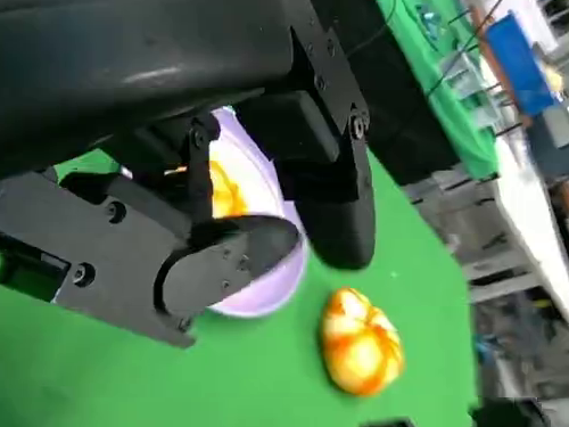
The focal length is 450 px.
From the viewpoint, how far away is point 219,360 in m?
0.347

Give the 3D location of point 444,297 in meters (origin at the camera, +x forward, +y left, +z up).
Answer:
(0.686, -0.247, -0.130)

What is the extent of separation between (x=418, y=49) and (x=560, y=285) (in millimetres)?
774

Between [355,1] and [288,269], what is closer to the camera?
[288,269]

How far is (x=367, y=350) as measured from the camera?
0.428 metres

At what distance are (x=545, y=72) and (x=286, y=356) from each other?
34.39 inches

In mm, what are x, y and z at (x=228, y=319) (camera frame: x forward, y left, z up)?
(369, 45, -86)

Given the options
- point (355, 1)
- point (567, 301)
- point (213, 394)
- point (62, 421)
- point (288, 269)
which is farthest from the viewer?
point (567, 301)

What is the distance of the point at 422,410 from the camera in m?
0.522

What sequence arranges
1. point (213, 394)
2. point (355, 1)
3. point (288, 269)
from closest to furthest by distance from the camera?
point (213, 394), point (288, 269), point (355, 1)

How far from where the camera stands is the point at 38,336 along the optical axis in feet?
0.863

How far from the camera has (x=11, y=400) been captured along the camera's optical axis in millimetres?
242

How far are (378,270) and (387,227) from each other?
0.086 meters

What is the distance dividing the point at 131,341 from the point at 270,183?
0.211 metres

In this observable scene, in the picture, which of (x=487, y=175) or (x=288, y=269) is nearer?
(x=288, y=269)

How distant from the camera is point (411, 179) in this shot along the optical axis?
1.059 meters

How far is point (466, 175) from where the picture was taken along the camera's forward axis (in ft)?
3.383

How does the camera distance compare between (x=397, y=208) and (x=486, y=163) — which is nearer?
(x=397, y=208)

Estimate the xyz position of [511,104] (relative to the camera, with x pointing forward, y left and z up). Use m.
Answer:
(1.002, -0.524, 0.253)

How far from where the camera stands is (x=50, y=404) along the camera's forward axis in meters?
0.254

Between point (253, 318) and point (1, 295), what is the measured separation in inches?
7.58

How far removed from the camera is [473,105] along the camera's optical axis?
3.274ft

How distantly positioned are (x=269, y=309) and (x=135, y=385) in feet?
0.398
